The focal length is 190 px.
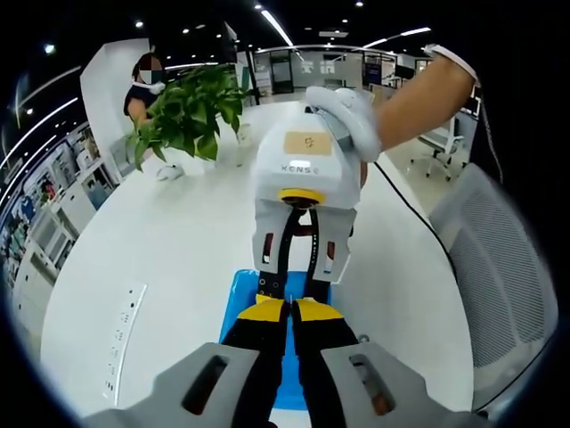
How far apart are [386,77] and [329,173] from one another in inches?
244.72

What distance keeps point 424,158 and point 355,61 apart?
4.613 metres

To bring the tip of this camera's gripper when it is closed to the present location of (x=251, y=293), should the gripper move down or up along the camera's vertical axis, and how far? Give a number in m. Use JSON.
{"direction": "down", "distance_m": 0.057}

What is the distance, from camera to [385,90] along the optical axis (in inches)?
144.92

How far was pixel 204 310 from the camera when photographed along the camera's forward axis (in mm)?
241

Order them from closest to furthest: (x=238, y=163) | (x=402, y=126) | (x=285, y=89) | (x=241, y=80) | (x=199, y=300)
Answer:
1. (x=402, y=126)
2. (x=199, y=300)
3. (x=238, y=163)
4. (x=241, y=80)
5. (x=285, y=89)

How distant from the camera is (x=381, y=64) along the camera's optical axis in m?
3.795

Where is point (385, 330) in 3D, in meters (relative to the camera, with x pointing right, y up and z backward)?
(0.130, -0.158, -0.196)

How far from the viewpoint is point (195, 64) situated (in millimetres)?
3448

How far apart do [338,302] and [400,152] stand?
255.6 centimetres

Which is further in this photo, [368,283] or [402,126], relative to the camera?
[368,283]

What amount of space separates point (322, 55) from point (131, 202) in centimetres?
642.9

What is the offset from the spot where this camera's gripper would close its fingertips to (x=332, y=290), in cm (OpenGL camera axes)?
(6.0, -5.3, -14.0)

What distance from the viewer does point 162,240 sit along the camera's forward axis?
0.356 meters

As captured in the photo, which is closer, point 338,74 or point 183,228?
point 183,228

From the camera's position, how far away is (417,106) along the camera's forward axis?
0.160m

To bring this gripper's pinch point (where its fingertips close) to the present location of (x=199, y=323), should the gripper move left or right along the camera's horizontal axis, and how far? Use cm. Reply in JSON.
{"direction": "left", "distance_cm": 14.0}

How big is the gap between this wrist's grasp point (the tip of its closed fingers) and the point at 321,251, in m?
0.053

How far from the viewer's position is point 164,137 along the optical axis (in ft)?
1.240

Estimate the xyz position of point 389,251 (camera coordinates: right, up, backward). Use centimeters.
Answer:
(17.5, -6.4, -29.2)

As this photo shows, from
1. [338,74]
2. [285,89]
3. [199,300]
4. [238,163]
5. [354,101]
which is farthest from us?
[285,89]

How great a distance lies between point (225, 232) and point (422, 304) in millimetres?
378

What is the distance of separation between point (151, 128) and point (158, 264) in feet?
1.186

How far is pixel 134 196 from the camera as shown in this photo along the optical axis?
0.528m

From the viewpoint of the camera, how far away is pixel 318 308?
0.321 feet

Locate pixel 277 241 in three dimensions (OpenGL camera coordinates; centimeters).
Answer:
(-1.0, -2.3, -16.0)
